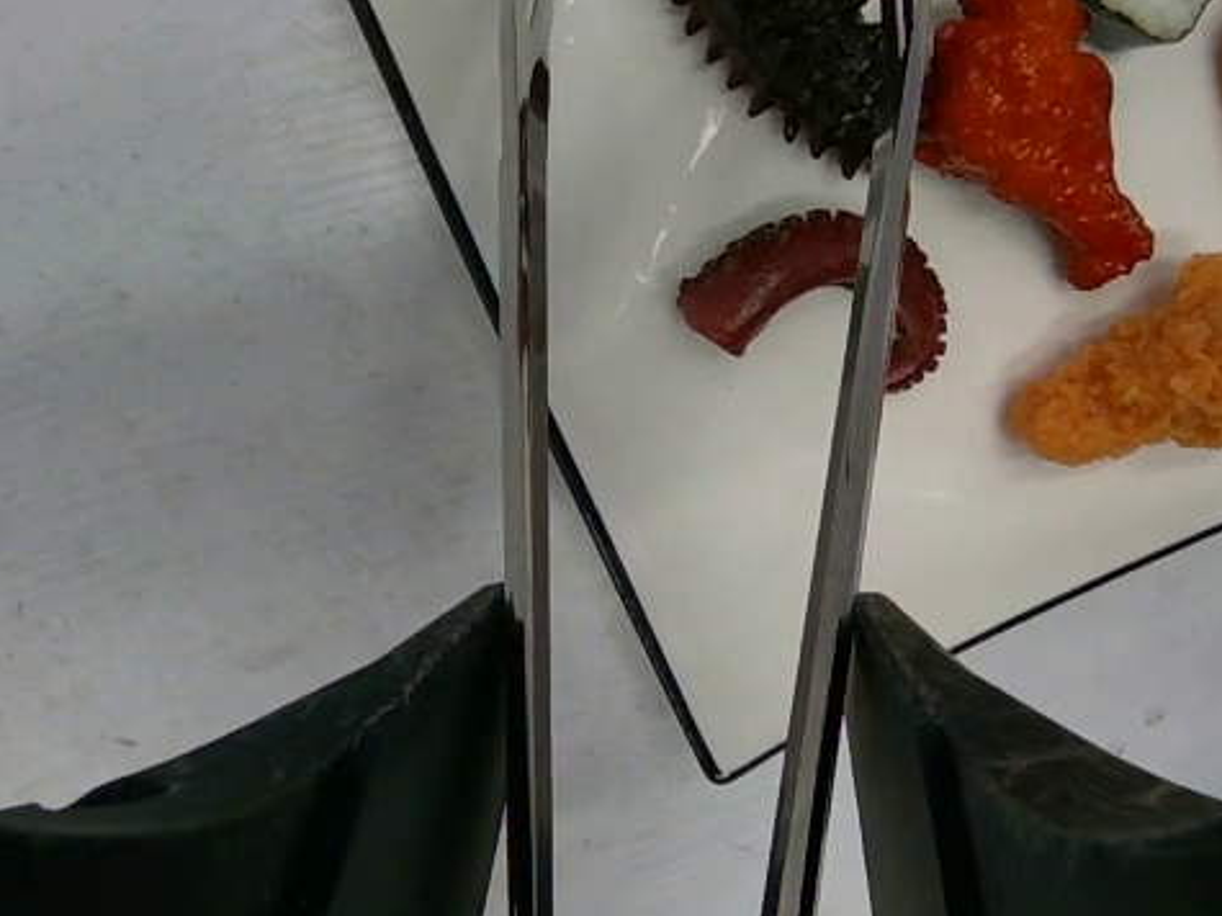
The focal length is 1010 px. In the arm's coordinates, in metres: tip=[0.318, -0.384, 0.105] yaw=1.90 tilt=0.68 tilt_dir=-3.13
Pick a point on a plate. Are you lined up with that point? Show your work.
Plate: pixel (690, 451)
Spot straight below the gripper: (607, 489)
Gap right in the picture: about 0.019 m
Gap up in the picture: about 0.008 m
Picture right, in the arm's axes = (cos(yaw), sin(yaw)) = (cos(1.90), sin(1.90)) = (-0.323, 0.946)
Picture up, in the arm's axes = (-sin(yaw), cos(yaw)) = (-0.946, -0.323)
Move = gap right * picture right + gap up * picture up = 0.019 * (-0.323, 0.946) + 0.008 * (-0.946, -0.323) = (-0.014, 0.015) m
Target = tip + move = (0.318, -0.384) + (-0.014, 0.015) = (0.304, -0.369) m
Distance to move = sqrt((-0.014)^2 + 0.015^2) = 0.021 m
Lined up (within 0.02 m)? 0.021 >= 0.02, so no
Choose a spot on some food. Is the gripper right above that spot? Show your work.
Food: pixel (1210, 371)
Spot straight below the gripper: (607, 489)
Gap right in the picture: about 0.123 m
Gap up in the picture: about 0.028 m
Picture right, in the arm's axes = (cos(yaw), sin(yaw)) = (cos(1.90), sin(1.90)) = (-0.323, 0.946)
Picture up, in the arm's axes = (-sin(yaw), cos(yaw)) = (-0.946, -0.323)
Move = gap right * picture right + gap up * picture up = 0.123 * (-0.323, 0.946) + 0.028 * (-0.946, -0.323) = (-0.066, 0.107) m
Target = tip + move = (0.318, -0.384) + (-0.066, 0.107) = (0.252, -0.277) m
Distance to move = sqrt((-0.066)^2 + 0.107^2) = 0.126 m
Lined up (within 0.02 m)? 0.126 >= 0.02, so no
